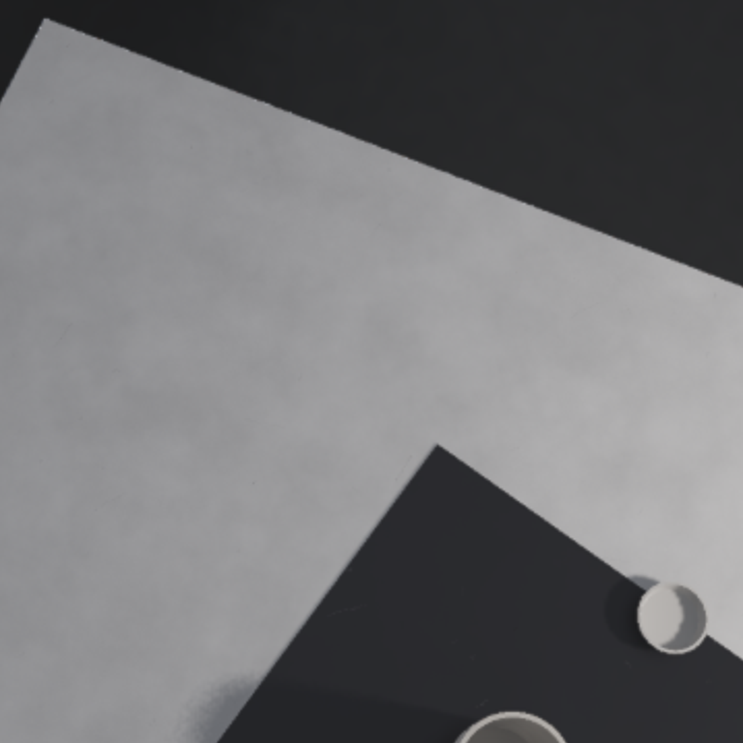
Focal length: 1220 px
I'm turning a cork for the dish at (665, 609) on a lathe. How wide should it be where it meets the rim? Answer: Approximately 5.5 cm
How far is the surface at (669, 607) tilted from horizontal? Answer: Approximately 0 degrees
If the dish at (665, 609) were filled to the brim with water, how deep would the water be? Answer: Approximately 1.3 cm
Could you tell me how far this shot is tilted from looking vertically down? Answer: Approximately 19 degrees
